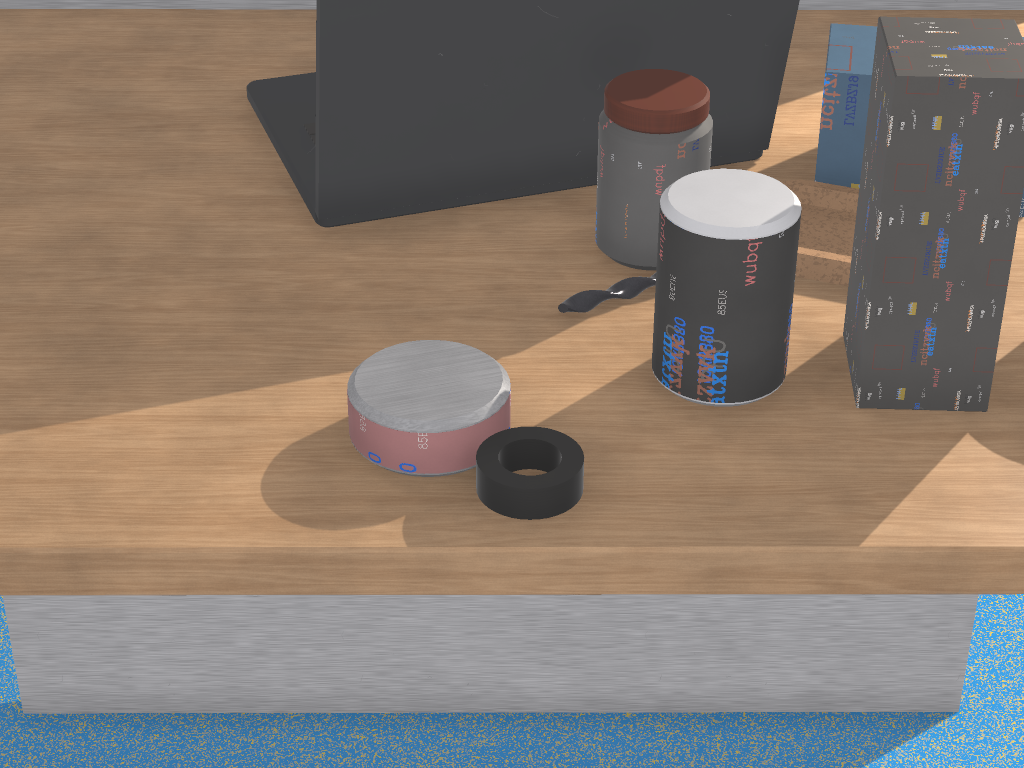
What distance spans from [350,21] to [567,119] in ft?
0.56

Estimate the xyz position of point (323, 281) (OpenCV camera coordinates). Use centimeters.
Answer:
(-11.3, -6.1, 117.6)

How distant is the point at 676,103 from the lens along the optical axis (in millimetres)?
1137

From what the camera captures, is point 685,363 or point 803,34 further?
point 803,34

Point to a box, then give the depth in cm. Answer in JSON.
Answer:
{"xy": [936, 213], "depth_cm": 99.6}

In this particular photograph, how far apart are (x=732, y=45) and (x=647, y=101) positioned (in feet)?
0.40

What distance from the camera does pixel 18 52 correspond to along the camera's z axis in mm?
1456

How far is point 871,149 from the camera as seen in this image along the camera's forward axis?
3.385 ft

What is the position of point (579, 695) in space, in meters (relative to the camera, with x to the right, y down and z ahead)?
(0.066, 0.306, 1.932)

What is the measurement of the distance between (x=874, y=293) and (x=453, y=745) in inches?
39.24

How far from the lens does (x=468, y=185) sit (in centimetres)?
124.4

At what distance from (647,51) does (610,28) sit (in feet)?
0.11

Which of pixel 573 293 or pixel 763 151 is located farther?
pixel 763 151

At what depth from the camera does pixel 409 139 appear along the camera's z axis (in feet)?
3.94

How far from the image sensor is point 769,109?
4.208 feet

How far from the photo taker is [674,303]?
1.04m

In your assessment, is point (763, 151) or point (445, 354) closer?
point (445, 354)

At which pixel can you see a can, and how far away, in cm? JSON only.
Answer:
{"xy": [724, 286], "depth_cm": 101.9}

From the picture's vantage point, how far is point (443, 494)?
99.6cm
